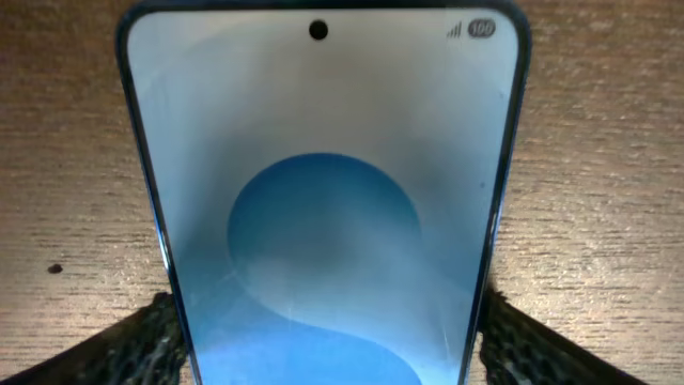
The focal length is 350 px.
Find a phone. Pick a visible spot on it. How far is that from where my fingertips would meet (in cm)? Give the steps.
Where the fingertips would meet: at (339, 316), depth ≈ 9.5 cm
Phone: at (324, 110), depth ≈ 7.0 cm
Ahead = object depth − fingertip depth = 7.0 − 9.5 = -2.5 cm
Right of the fingertips ≈ -0.3 cm
Down from the fingertips ≈ -5.0 cm
Straight-line distance = √(ahead² + right² + down²) = √((-2.5)² + (-0.3)² + (-5.0)²) = 5.6 cm
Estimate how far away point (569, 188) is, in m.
0.083
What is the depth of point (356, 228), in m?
0.080
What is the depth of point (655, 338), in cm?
10.0
